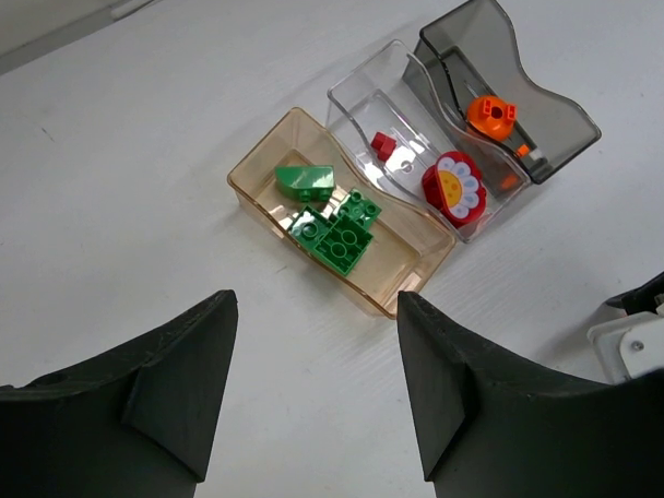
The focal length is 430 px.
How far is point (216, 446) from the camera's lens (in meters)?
0.331

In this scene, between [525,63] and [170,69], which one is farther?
[525,63]

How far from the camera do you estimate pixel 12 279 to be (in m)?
0.335

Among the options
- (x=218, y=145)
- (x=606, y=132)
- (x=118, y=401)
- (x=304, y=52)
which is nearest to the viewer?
(x=118, y=401)

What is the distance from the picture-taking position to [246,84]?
392 mm

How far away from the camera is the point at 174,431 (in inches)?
3.63

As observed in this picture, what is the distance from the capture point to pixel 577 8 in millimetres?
457

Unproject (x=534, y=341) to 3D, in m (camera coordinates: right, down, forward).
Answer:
(0.182, 0.083, 0.381)

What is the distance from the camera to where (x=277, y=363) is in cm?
35.0

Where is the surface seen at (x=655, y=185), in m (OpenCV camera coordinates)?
(0.327, -0.064, 0.428)

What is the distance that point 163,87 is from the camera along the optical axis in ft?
1.252

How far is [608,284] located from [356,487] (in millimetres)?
296

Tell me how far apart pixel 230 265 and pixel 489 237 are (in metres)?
0.235

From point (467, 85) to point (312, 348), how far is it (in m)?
0.294

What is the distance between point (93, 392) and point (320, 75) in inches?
15.27

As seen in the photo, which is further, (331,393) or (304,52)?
(304,52)

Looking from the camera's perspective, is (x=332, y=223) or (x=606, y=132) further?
(x=606, y=132)

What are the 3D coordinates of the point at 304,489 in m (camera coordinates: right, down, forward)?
(-0.022, 0.191, 0.334)

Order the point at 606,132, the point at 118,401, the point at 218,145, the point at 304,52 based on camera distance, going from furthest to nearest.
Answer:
the point at 606,132 → the point at 304,52 → the point at 218,145 → the point at 118,401

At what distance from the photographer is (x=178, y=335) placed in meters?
0.101

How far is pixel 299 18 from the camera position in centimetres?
41.2

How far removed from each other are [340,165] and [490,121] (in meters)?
0.159

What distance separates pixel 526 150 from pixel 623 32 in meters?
0.204
